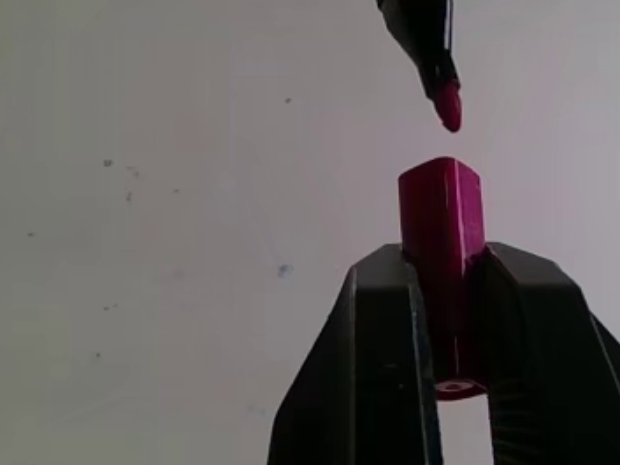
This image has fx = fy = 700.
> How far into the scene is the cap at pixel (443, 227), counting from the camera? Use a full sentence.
The depth of the cap at pixel (443, 227) is 3.8 inches.
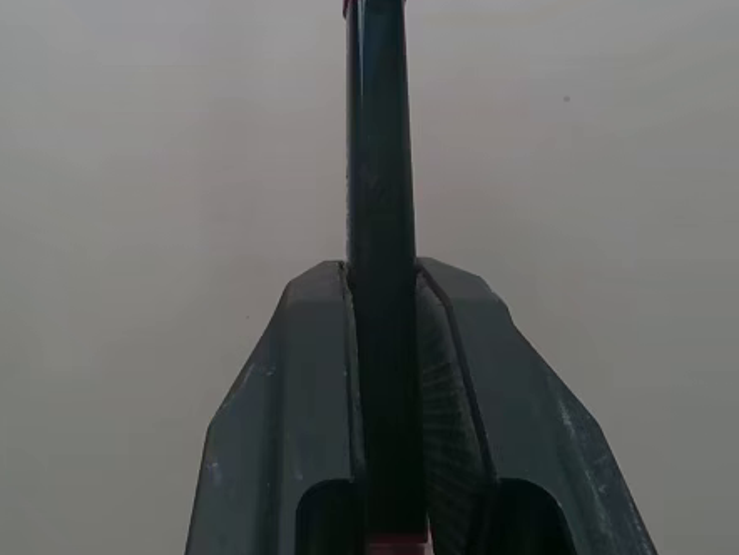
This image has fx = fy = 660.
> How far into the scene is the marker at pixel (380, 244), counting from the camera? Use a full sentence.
The depth of the marker at pixel (380, 244) is 3.6 inches.
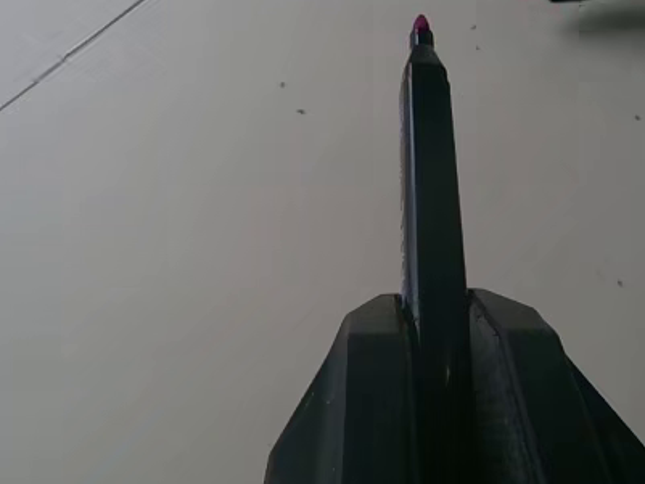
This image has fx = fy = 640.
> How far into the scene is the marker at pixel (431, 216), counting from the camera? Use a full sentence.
The depth of the marker at pixel (431, 216) is 3.7 inches.
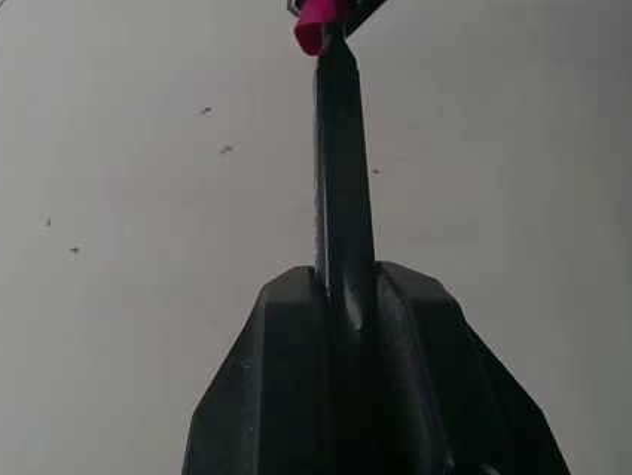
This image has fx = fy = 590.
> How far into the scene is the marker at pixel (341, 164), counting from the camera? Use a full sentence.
The depth of the marker at pixel (341, 164) is 3.9 inches.
